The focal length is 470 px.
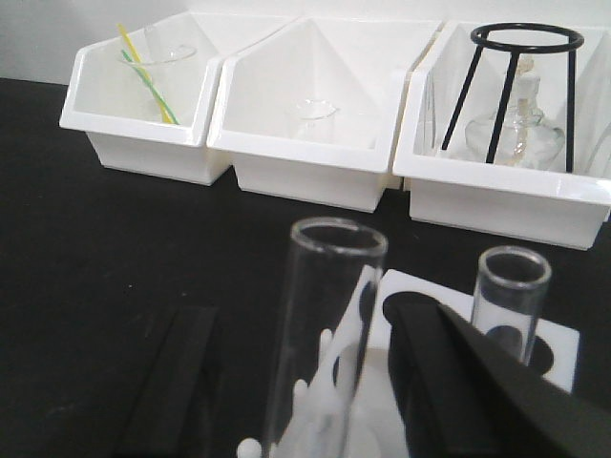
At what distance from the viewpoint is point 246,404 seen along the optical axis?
0.249 meters

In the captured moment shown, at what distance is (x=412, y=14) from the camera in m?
0.503

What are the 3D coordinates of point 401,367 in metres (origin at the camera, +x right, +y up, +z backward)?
(0.020, -0.033, -0.101)

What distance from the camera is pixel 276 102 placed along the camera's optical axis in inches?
18.79

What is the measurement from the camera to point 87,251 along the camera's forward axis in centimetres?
36.9

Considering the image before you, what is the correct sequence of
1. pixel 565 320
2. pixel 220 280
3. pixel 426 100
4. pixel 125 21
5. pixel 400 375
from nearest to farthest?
pixel 400 375
pixel 565 320
pixel 220 280
pixel 426 100
pixel 125 21

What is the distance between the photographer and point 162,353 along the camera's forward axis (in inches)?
3.56

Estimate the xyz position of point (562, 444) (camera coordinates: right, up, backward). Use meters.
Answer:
(0.032, -0.029, -0.060)

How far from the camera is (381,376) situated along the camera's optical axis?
0.150m

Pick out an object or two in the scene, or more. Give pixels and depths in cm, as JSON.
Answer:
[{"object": "rack", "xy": [557, 345], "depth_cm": 15.7}, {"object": "test tube", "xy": [323, 353], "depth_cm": 11.2}]

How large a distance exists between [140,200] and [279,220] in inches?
5.27

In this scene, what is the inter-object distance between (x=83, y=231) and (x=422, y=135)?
0.286 m

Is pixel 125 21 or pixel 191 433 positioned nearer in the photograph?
pixel 191 433

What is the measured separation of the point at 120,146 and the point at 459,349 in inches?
16.72

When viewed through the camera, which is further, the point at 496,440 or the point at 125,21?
the point at 125,21

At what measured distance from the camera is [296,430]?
12.8 cm

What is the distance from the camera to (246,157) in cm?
40.6

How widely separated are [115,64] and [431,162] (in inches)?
12.92
